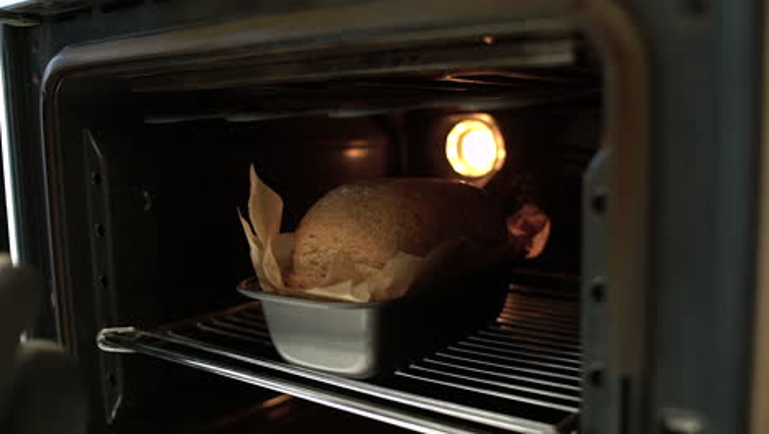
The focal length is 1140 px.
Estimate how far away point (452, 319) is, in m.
0.967
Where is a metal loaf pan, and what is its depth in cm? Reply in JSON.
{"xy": [380, 323], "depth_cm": 88.4}
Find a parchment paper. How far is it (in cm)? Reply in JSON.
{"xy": [340, 268], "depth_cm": 93.9}
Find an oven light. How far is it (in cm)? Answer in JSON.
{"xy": [475, 147], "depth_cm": 121.4}
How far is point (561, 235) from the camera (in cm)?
117.4
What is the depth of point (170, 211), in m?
1.058
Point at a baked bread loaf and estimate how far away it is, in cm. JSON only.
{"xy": [390, 224], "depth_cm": 95.6}
